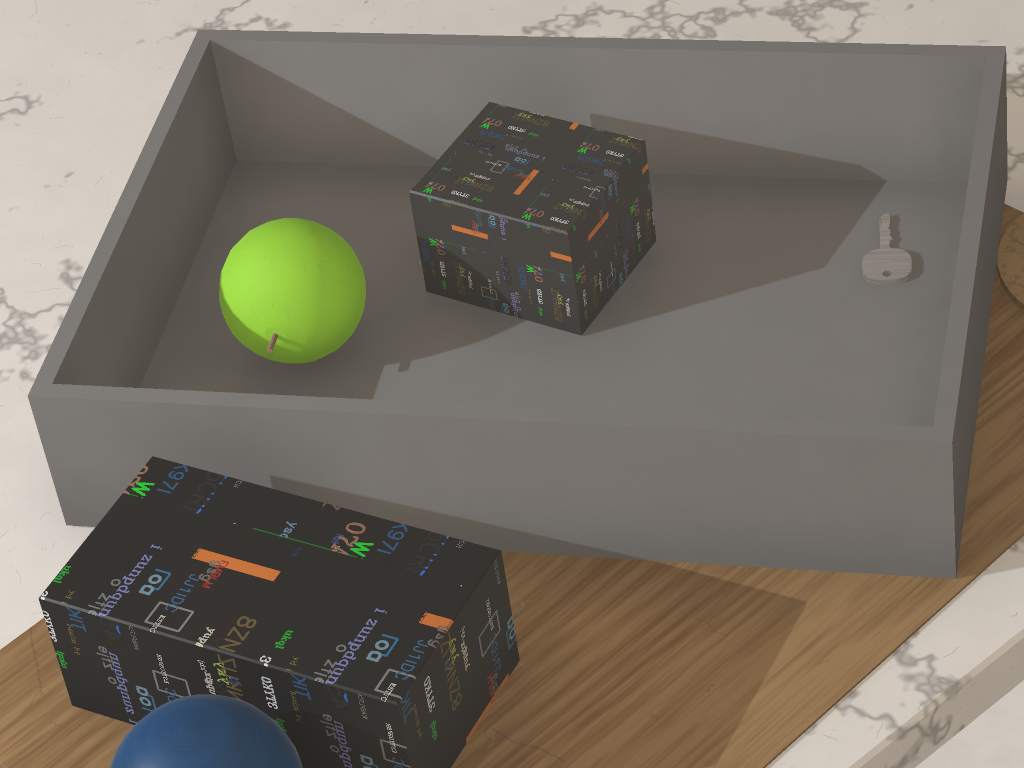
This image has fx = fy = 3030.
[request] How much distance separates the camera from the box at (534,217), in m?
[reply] Roughly 1.32m.
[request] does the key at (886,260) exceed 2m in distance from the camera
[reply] No.
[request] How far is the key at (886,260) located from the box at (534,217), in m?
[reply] Roughly 0.16m.
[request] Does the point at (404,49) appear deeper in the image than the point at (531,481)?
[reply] Yes.
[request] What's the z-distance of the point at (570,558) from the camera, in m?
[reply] Roughly 1.25m.
